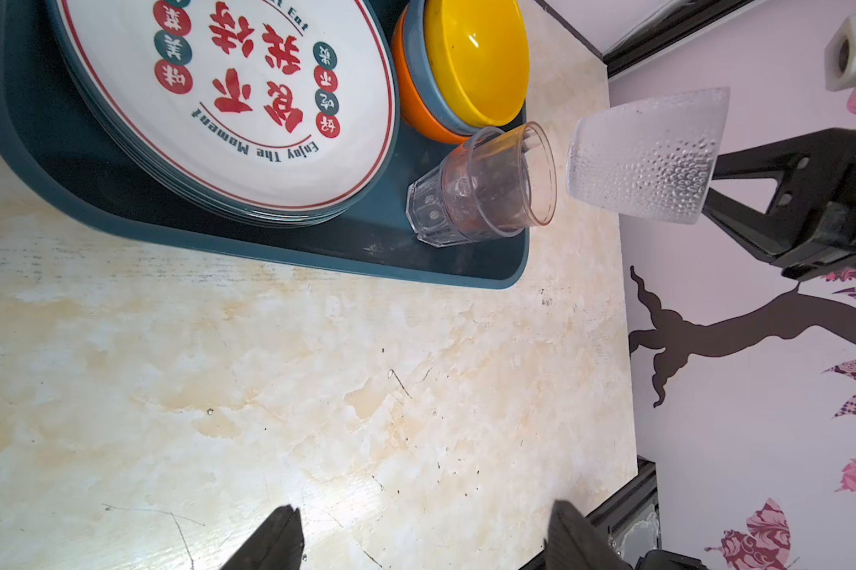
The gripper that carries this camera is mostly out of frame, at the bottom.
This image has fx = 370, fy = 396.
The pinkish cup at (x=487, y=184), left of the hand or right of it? Compared with the jaws, the pinkish cup at (x=487, y=184) is off to the right.
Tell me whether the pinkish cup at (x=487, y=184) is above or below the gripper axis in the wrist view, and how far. Relative to where the jaws point in the wrist view, the pinkish cup at (x=487, y=184) is 1.8 inches up.
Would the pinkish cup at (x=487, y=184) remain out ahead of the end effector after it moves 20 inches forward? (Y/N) N
